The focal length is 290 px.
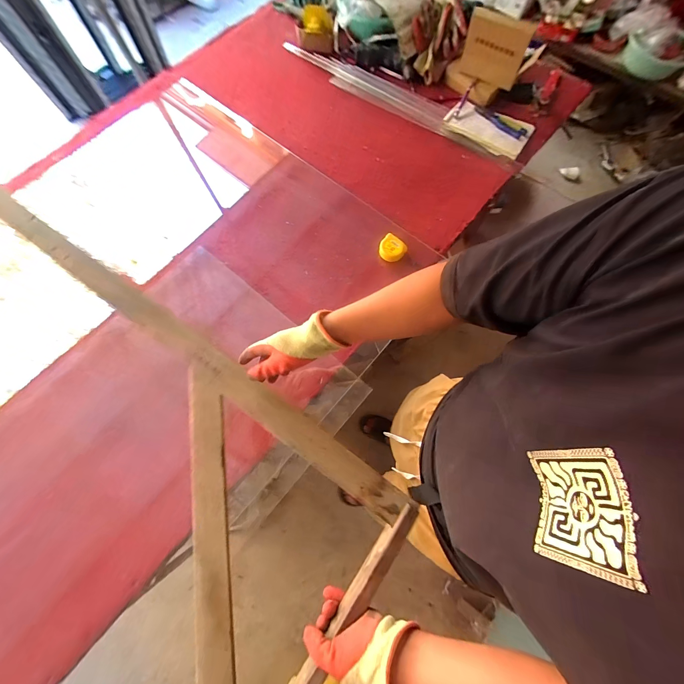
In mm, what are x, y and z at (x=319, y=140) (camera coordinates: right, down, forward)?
(-77, -696, 1002)

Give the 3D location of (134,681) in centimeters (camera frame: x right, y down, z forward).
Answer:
(-88.8, 145.2, 123.7)

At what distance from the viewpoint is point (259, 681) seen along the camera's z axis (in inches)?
47.86

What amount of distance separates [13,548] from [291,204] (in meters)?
1.120

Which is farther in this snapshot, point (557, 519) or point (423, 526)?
point (423, 526)

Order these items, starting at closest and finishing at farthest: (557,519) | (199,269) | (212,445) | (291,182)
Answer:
(557,519)
(212,445)
(199,269)
(291,182)

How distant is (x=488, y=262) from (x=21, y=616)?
1113 mm

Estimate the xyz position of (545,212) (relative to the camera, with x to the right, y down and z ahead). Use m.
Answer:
(1.603, -1.021, 2.280)

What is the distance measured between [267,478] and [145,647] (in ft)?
2.822

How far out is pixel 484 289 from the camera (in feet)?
1.147

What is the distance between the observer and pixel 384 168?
967mm

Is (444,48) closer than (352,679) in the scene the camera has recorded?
No

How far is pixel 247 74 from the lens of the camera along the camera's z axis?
1.161 metres

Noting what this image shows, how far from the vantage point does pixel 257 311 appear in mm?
799

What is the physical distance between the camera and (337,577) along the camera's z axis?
4.381 ft

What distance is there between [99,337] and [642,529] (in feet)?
3.513

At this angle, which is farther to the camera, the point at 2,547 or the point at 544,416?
the point at 2,547

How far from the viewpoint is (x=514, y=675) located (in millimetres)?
357

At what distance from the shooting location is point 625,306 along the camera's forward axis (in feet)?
0.684

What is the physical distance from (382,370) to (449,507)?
1.205 m

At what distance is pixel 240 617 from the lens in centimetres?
128.3

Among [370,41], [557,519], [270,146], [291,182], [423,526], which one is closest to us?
[557,519]

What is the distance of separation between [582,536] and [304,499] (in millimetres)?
1346
